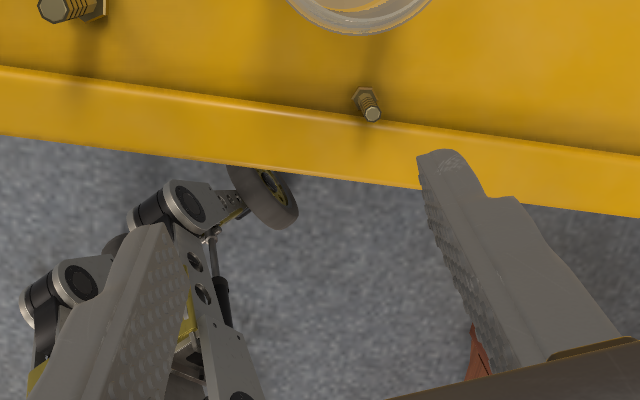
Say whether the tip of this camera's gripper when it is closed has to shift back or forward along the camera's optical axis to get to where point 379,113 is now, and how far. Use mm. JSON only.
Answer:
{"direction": "forward", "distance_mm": 132}

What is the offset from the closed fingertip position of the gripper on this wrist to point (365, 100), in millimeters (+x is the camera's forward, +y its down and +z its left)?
(143, -54, -28)

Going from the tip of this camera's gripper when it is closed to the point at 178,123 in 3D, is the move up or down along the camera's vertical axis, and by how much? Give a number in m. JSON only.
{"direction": "up", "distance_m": 0.044}

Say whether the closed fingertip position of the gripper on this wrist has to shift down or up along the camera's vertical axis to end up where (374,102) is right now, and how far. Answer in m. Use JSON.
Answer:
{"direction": "up", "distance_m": 0.053}

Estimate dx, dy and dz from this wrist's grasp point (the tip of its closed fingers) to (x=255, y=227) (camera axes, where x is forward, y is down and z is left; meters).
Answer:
(1.340, 0.063, 0.154)

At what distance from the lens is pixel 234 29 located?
30.1 cm

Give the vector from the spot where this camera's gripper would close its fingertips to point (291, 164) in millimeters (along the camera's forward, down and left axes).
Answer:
(163, -24, 9)

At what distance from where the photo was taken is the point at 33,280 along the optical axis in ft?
4.974

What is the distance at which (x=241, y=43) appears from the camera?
11.94 inches

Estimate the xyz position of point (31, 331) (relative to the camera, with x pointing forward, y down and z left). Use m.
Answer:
(1.572, 0.343, 0.753)

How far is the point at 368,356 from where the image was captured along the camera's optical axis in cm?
165.7

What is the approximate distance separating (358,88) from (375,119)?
0.032 meters

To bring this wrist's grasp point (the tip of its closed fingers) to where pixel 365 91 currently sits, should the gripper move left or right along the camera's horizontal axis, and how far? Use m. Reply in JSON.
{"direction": "right", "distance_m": 0.029}

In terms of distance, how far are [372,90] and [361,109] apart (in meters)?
0.020

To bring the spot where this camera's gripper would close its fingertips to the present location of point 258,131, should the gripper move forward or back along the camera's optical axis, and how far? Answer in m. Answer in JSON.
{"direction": "forward", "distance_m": 0.155}

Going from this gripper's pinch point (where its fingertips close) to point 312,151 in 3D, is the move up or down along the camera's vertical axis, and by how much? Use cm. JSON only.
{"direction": "up", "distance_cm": 3.1}

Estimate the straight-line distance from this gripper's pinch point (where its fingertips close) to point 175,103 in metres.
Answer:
0.170

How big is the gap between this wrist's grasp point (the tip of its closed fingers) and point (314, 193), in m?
1.314

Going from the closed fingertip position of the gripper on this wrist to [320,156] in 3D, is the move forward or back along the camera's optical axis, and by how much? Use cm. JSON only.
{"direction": "forward", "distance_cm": 16.2}
